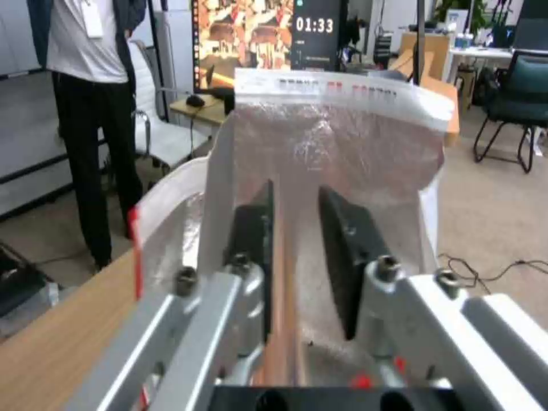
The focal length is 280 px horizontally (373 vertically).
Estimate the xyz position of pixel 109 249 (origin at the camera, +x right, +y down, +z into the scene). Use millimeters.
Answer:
(-1054, 212, 1771)

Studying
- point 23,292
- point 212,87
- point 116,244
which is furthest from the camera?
point 116,244

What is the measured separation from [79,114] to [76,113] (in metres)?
0.01

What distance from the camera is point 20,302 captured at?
144.7 cm

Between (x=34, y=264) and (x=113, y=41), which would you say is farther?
(x=34, y=264)

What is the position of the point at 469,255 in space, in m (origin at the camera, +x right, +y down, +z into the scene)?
(1.423, 0.275, 2.009)

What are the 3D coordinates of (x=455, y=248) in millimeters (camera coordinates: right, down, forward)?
(1350, 243, 2059)

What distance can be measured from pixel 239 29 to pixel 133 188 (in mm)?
1103

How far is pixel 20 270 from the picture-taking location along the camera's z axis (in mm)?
1599

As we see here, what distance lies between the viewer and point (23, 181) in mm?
2057

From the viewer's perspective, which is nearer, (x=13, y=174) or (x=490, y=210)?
(x=13, y=174)

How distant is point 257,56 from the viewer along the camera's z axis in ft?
3.89

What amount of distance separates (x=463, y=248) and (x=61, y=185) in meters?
3.21

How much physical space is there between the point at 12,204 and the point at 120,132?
3.858 ft

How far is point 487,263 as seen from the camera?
1.95 m

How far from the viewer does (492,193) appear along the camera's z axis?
8.723ft

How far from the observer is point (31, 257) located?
1.82m

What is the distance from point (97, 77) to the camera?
4.452 feet

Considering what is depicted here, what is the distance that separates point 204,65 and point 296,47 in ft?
1.29

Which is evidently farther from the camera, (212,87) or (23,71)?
(23,71)

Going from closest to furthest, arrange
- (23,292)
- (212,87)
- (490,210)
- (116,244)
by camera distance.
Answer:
(212,87)
(23,292)
(116,244)
(490,210)

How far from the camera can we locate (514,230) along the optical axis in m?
2.24

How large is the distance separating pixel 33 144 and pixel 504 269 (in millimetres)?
3444
